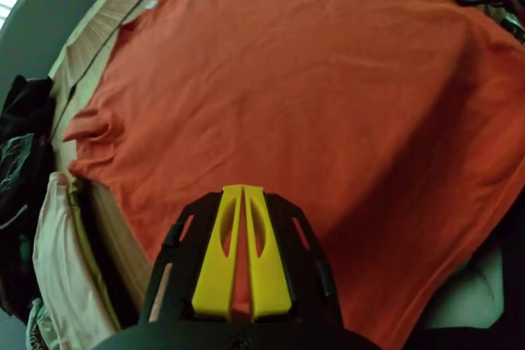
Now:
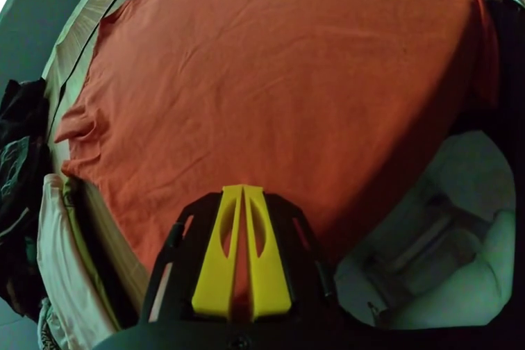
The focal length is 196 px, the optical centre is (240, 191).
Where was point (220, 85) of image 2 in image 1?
[242, 101]
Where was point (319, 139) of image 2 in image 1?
[331, 154]
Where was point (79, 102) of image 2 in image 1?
[92, 104]
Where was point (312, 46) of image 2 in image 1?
[326, 72]
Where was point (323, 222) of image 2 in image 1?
[332, 227]
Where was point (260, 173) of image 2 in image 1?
[276, 182]
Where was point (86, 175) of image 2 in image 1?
[96, 175]
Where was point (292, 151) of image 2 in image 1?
[307, 163]
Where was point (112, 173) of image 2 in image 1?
[126, 176]
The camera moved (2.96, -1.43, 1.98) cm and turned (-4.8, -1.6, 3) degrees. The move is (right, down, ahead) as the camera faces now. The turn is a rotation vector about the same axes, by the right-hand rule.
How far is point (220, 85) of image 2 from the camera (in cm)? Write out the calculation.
In image 1: (242, 101)
Lens distortion: too large to triangulate
Depth by eye ~ 24.2 cm
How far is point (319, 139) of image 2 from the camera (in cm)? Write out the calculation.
In image 1: (331, 154)
Lens distortion: too large to triangulate
Depth by eye ~ 19.1 cm
